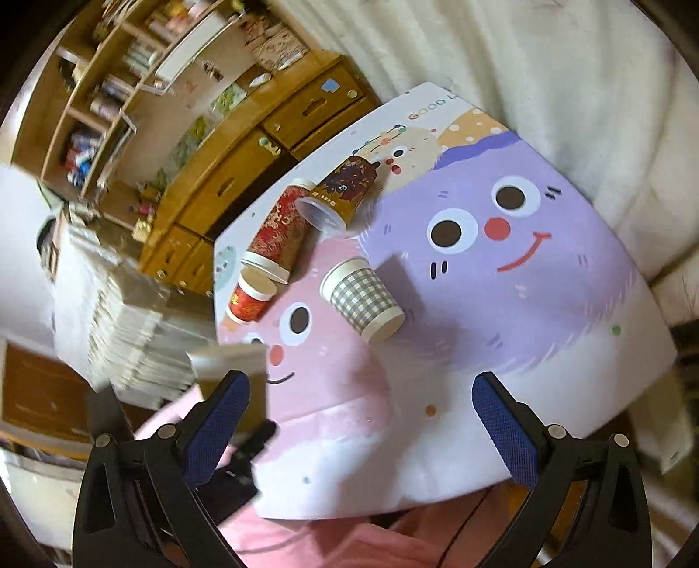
Camera distance of the checked cup at (363, 299)? (in m)
0.326 metres
Camera distance of the spot at pixel (403, 236)? (in m)
0.402 metres
Camera distance of the spot at pixel (574, 299)? (in m)
0.255 metres
Camera distance of the spot at pixel (282, 270)? (in m)
0.451 metres
Camera distance of the spot at pixel (486, 176)? (in m)
0.357 metres
